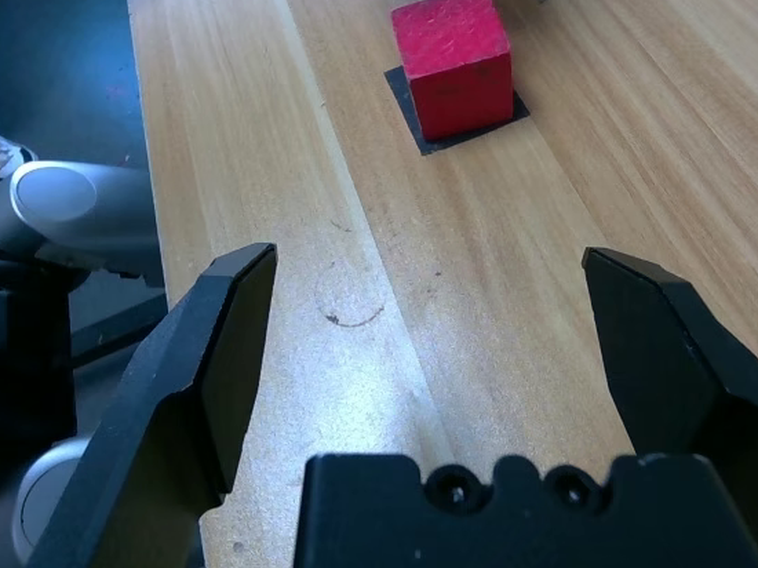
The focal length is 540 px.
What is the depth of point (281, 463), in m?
0.181
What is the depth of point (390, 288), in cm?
20.2
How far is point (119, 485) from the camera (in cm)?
6.6
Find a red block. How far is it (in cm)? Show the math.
Location: (452, 42)
Edges: (407, 76), (509, 46)
Apparent span = sqrt((509 - 407)^2 + (76 - 46)^2) = 106 px
Real span ≈ 3.8 cm
Depth = focal length * real span / apparent span = 540 * 3.8 / 106 = 19.4 cm
